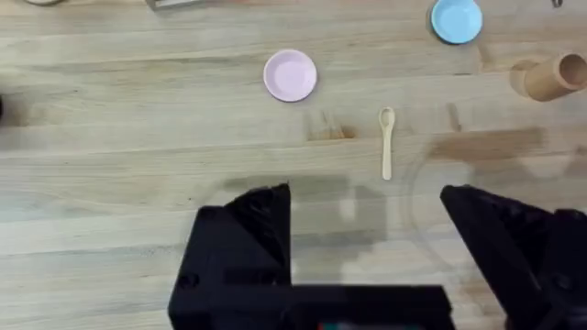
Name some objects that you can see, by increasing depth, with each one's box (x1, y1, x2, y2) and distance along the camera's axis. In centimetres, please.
1. wooden cup: [524, 53, 587, 102], 49.2 cm
2. pink plate: [263, 50, 317, 102], 50.2 cm
3. wooden spoon: [379, 107, 395, 180], 50.8 cm
4. blue plate: [431, 0, 482, 44], 52.2 cm

